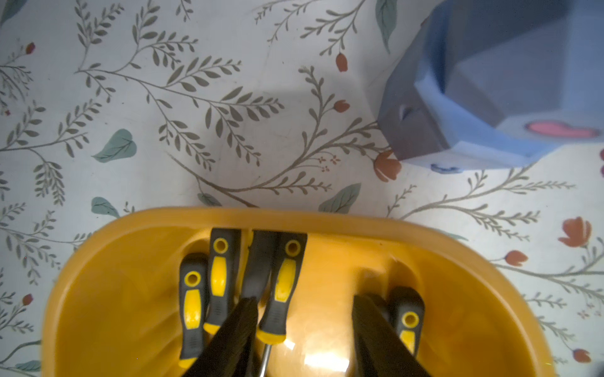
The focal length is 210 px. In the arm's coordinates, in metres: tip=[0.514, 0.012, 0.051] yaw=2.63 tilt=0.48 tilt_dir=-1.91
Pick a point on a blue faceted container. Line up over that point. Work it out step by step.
Blue faceted container: at (458, 97)
Where the gripper would land: (306, 278)
Gap right in the picture ≈ 0.048 m
Gap up in the picture ≈ 0.075 m
Picture right, in the arm's axes = (cos(yaw), sin(yaw)) = (cos(2.63), sin(2.63)) = (-0.872, 0.490)
Picture up, in the arm's axes = (-sin(yaw), cos(yaw)) = (-0.490, -0.872)
Move = gap right × picture right + gap up × picture up = 0.048 × (-0.872, 0.490) + 0.075 × (-0.490, -0.872) = (-0.079, -0.042) m
New position = tip + move = (0.514, 0.012) + (-0.079, -0.042) = (0.435, -0.030) m
Length of the move = √((-0.079)² + (-0.042)²) = 0.089 m
Lined up before moving (within 0.02 m)? 0.089 ≥ 0.02, so no
